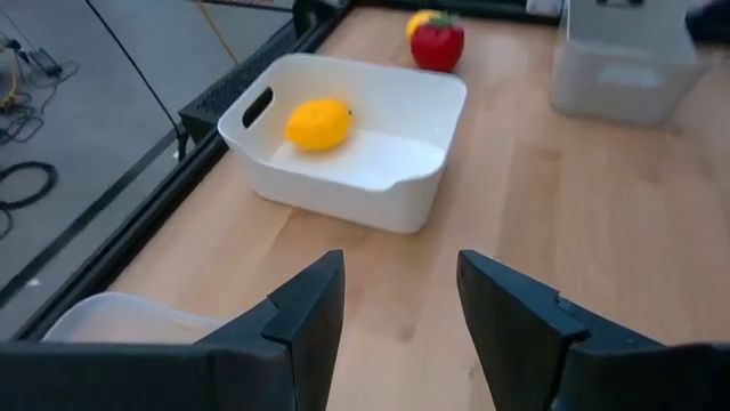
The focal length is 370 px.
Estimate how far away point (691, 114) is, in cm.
41.7
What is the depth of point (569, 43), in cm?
37.8
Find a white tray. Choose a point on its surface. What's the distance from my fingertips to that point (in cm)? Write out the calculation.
Where the fingertips would meet: pixel (402, 273), depth ≈ 11.0 cm
White tray: pixel (423, 114), depth ≈ 37.5 cm
Ahead = object depth − fingertip depth = 37.5 − 11.0 = 26.5 cm
Right of the fingertips ≈ 4.6 cm
Down from the fingertips ≈ -11.5 cm
Distance = √(ahead² + right² + down²) = √(26.5² + 4.6² + (-11.5)²) = 29.3 cm
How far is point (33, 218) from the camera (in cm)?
147.0
